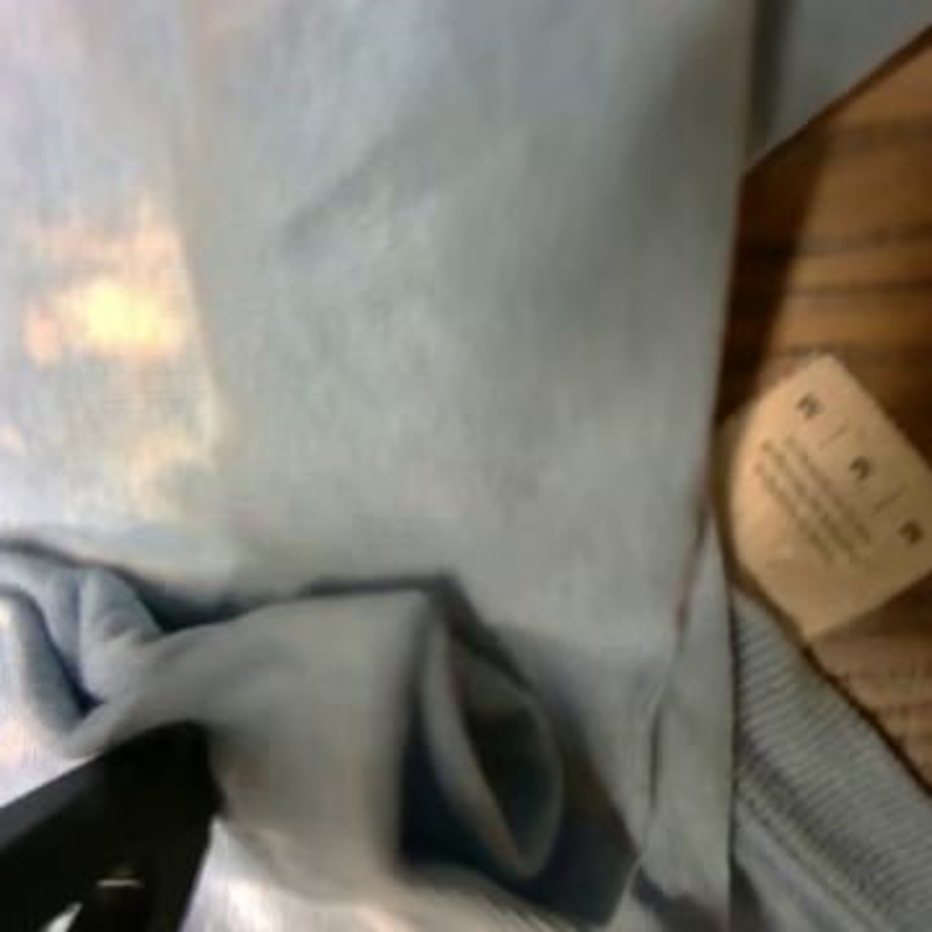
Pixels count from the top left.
image from the wrist: is it up or down to get on the small white tag
Tell me briefly. Camera frame says up.
Find the distance between the small white tag and the camera. Tell me briefly. It's roughly 0.092 metres from the lens.
Is the small white tag located at the right of the gripper, in this picture? Yes.
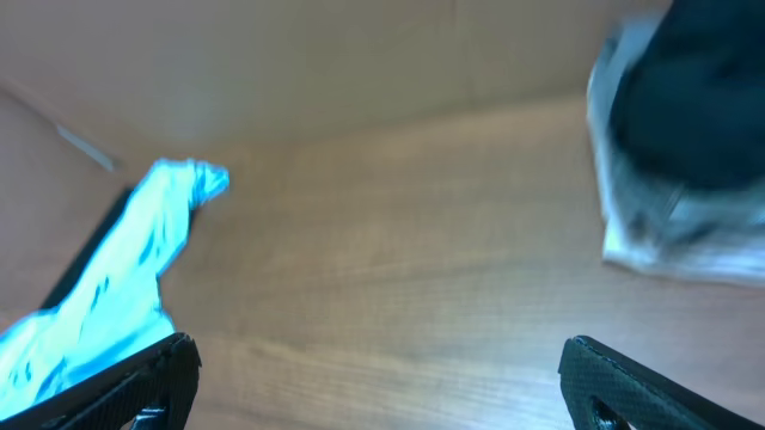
image from the wrist: is it up or down to get on the black garment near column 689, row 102
Tell me briefly. Camera frame says up.
Find the distance between the black garment and the camera. Tell me briefly. It's roughly 0.284 metres from the lens.
Is the black garment located at the right of the gripper, in this picture? Yes.
